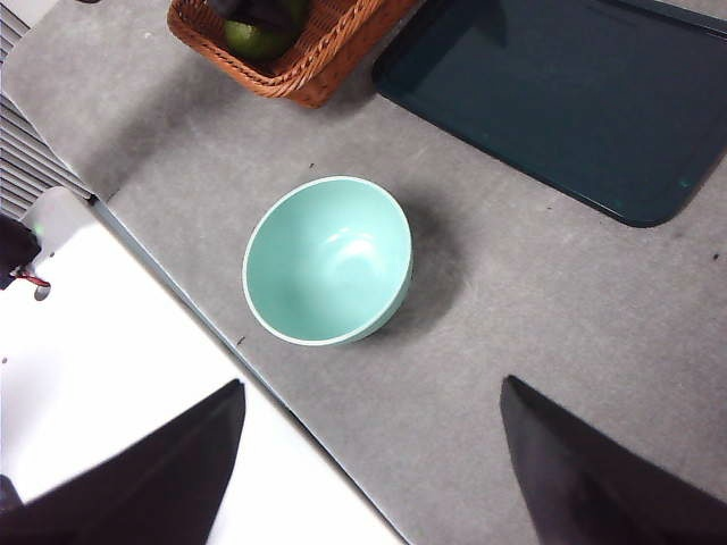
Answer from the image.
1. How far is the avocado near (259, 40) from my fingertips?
About 16.7 in.
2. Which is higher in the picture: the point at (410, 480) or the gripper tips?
The gripper tips.
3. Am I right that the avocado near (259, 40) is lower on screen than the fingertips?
No.
